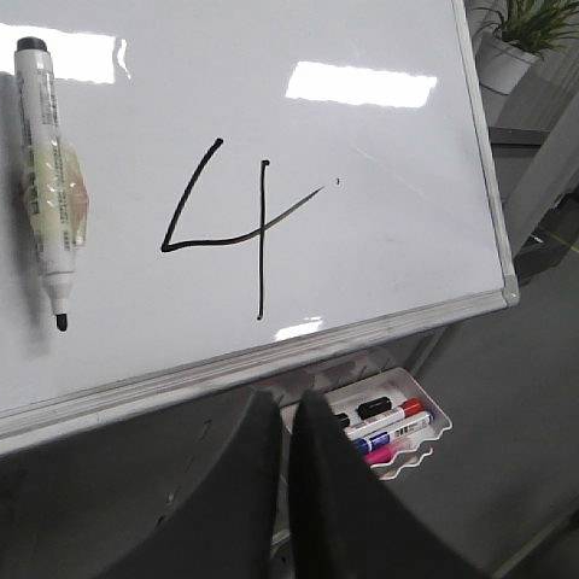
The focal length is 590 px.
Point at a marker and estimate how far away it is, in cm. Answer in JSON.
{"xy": [54, 192], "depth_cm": 26.5}
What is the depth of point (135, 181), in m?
0.320
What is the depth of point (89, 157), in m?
0.304
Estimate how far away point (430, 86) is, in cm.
53.1
